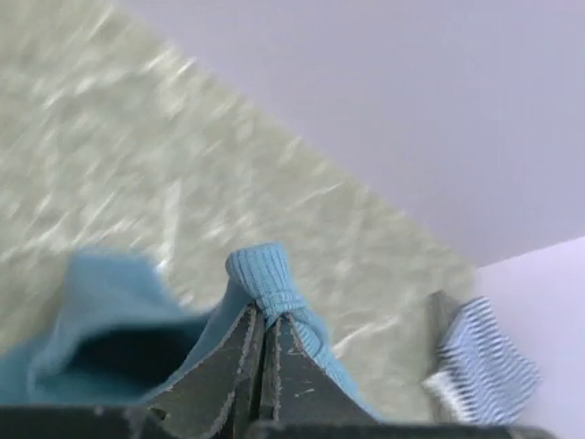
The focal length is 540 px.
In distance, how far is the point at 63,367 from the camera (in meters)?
0.386

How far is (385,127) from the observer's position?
72.3cm

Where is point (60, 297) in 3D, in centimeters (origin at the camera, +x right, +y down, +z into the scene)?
(-19.1, 6.5, 43.4)

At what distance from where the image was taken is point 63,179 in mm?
472

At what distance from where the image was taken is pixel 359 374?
2.221 feet

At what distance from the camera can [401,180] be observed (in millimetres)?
817

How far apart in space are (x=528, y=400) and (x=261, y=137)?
1.997ft

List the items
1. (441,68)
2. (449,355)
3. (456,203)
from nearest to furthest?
(441,68) → (449,355) → (456,203)

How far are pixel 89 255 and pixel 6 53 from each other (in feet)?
0.629

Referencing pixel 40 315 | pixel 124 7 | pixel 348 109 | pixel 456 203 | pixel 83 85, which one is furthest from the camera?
pixel 456 203

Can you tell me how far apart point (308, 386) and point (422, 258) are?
83.1 centimetres

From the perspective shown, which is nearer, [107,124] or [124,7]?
[107,124]

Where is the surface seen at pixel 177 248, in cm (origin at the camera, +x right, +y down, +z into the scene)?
(-11.5, 3.0, 53.7)

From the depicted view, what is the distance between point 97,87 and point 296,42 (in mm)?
226

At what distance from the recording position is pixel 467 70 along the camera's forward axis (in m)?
0.634

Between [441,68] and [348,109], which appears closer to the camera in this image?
[441,68]

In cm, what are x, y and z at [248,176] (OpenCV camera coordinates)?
(-5.2, -5.1, 65.0)

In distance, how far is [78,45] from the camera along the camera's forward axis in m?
0.533

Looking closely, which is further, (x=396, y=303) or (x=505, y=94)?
(x=396, y=303)

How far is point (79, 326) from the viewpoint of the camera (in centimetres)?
38.9

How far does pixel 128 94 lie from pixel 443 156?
436 millimetres

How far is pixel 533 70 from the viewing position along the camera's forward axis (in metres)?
0.627

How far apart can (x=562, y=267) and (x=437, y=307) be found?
0.810 feet
